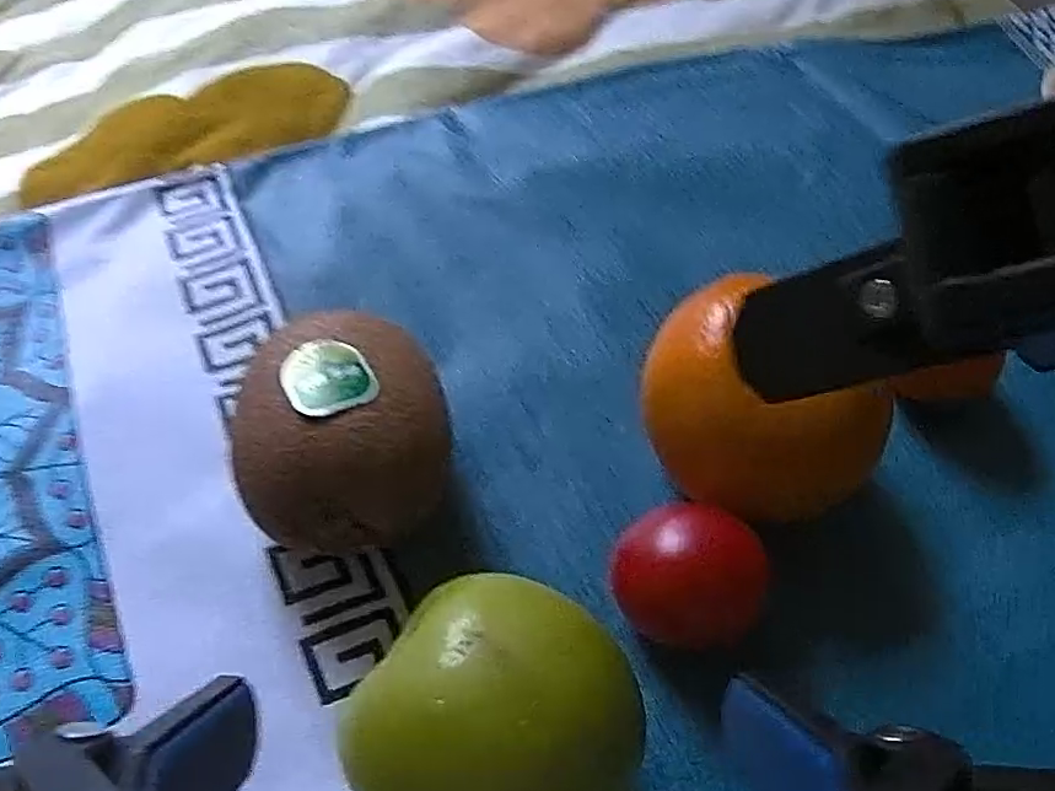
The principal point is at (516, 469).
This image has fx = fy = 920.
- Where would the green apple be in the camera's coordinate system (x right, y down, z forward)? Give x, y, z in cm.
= (0.0, 3.0, 11.5)
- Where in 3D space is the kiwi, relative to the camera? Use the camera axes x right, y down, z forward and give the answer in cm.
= (-3.2, -1.1, 18.6)
